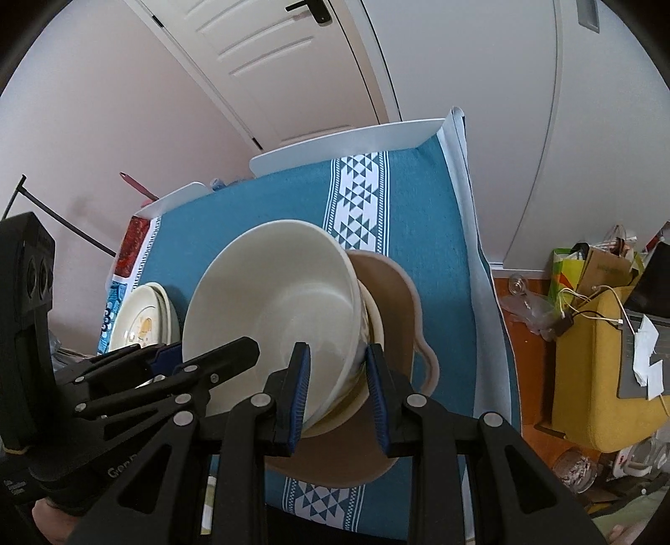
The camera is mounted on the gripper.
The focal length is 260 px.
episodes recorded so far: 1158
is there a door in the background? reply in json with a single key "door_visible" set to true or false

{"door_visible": true}

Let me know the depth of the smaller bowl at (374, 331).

13.8 cm

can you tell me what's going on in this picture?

a black two-jaw gripper is at a big white bowl stacked in a brown tub on a cloth-covered table, with a white door behind and a cluttered yellow seat off to the right.

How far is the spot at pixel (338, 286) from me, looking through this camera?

15.6 cm

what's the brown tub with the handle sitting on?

it's sitting on a table covered with a blue patterned cloth.

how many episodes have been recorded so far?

1158 episodes

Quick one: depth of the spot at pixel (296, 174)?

31.1 cm

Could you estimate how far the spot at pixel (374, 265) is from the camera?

15.8 cm

